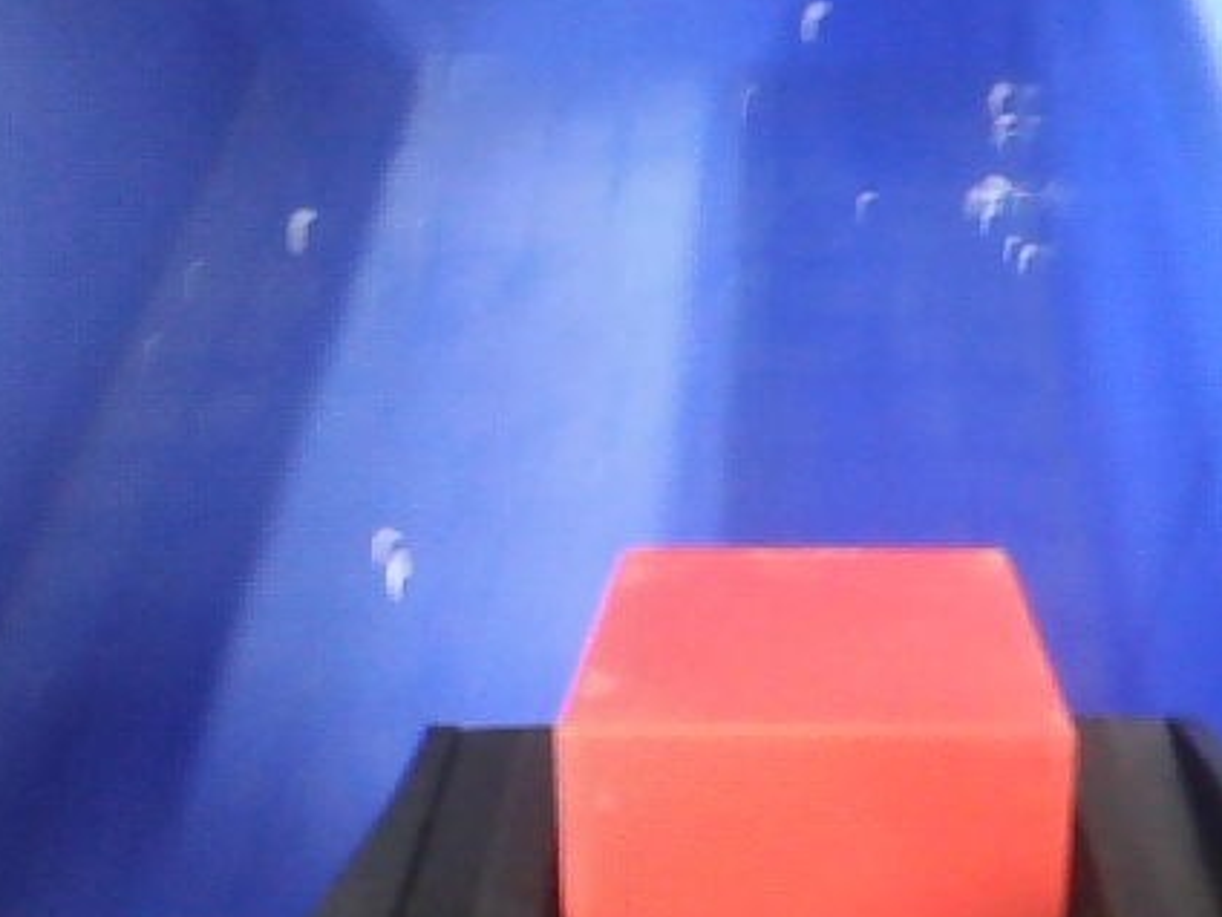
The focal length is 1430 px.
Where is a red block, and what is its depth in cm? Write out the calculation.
Location: (814, 742)
Endpoints: (563, 847), (1067, 847)
Span in pixels = 1067 - 563 = 504 px
Physical span ≈ 3.3 cm
Depth = focal length × physical span / span in pixels = 1430 × 3.3 / 504 = 9.4 cm
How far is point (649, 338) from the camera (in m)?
0.478
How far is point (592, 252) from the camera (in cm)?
50.5
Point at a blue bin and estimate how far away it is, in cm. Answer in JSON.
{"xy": [436, 200], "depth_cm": 52.4}
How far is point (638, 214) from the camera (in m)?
0.519
